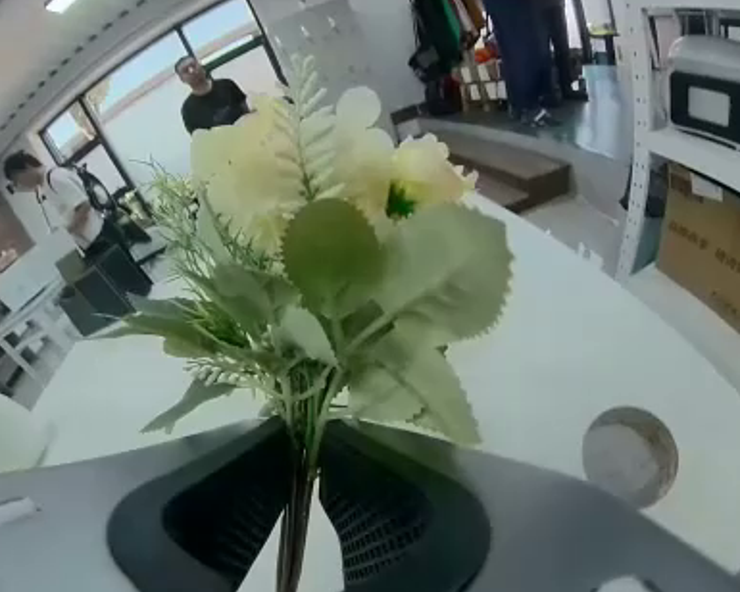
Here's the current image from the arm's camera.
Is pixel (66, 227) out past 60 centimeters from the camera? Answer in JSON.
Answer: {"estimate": true}
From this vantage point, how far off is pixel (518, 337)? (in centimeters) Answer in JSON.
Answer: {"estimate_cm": 21.6}
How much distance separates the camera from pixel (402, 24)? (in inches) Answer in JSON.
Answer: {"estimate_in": 101.6}
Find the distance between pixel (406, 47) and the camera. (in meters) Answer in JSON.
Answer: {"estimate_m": 2.745}
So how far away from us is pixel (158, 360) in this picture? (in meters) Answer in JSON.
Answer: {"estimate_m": 0.308}
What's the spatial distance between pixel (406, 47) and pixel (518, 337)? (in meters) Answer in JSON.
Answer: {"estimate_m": 3.855}
